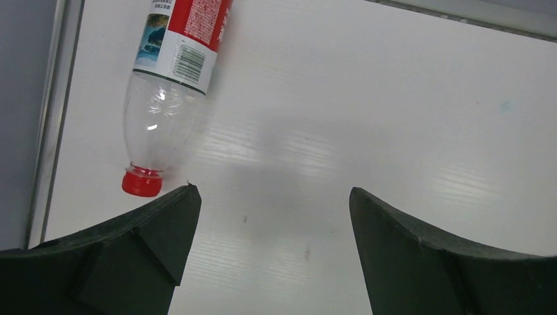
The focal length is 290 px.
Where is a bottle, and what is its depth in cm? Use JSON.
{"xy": [186, 22], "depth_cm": 22.4}
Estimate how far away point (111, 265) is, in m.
0.074
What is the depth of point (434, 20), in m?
0.291
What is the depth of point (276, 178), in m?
0.291
